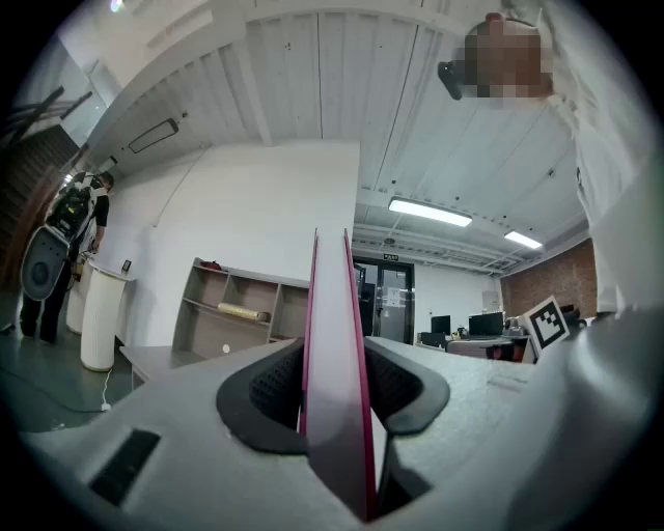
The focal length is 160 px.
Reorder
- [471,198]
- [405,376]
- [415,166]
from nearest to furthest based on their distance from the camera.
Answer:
1. [405,376]
2. [415,166]
3. [471,198]

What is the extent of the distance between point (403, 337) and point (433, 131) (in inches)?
148.04

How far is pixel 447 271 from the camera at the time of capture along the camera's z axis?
12.337 feet

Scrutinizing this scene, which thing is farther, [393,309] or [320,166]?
[393,309]

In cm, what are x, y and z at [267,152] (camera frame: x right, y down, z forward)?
(-68.4, -116.2, 137.5)

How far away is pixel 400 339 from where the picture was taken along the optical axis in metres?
3.22

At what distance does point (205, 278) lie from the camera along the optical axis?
0.90 m

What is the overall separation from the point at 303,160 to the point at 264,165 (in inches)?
15.22

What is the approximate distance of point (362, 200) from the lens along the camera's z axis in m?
2.12

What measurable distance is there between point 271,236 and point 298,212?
267 millimetres

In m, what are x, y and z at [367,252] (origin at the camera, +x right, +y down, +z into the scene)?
(0.842, -0.262, 3.673)

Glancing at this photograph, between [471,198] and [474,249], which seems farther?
[474,249]

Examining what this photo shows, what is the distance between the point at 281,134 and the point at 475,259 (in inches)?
196.12

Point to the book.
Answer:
[337, 385]

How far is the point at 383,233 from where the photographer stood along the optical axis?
289.8cm

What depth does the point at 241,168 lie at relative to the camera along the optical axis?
129.5 cm

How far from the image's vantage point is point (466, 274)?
12.265 feet

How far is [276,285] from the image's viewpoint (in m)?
0.91
